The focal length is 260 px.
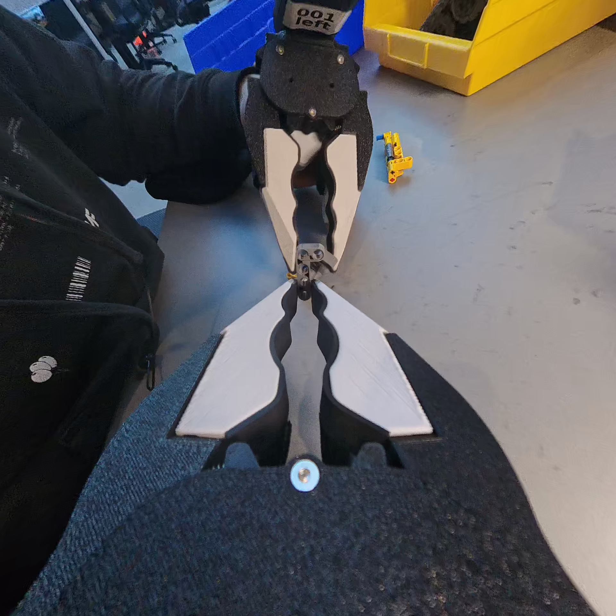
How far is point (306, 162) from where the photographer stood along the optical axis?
22.1cm

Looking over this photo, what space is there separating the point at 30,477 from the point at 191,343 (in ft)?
0.425

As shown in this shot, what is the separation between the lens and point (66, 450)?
185mm

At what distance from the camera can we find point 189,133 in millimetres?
309

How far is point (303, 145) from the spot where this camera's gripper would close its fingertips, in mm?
131

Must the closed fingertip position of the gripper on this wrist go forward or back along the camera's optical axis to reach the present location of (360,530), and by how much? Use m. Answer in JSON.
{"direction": "back", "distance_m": 0.108}

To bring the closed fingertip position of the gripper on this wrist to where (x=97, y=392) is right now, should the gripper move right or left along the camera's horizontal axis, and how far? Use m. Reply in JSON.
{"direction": "left", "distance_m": 0.166}

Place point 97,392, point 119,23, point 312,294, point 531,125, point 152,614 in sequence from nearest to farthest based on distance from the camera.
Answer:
point 152,614
point 312,294
point 97,392
point 531,125
point 119,23

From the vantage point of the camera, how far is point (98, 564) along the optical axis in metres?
0.041

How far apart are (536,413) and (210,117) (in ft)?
1.296

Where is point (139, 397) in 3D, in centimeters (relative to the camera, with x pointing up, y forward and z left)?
(-7.7, 22.3, 14.5)

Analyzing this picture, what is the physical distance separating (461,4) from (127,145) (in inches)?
16.84

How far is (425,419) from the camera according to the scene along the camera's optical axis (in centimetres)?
6.6

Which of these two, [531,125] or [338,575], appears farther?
[531,125]

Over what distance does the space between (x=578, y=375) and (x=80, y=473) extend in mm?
337

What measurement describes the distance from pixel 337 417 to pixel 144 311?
22.1 centimetres

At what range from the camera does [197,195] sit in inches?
13.47

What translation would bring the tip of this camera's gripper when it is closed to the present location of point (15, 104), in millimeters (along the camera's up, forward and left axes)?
(160, 69, 251)

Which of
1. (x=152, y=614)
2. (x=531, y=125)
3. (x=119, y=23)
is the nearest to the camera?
(x=152, y=614)

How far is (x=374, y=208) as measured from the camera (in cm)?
25.8

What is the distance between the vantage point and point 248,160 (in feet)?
1.155

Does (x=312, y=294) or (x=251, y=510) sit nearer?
(x=251, y=510)

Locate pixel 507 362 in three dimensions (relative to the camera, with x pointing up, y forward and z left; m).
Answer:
(-0.034, 0.161, -0.124)

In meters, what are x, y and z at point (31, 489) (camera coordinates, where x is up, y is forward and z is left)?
(-0.121, 0.173, 0.185)

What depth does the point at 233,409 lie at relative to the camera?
6.8cm

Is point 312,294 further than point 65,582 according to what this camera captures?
Yes

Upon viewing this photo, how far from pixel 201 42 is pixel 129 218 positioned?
1.260ft
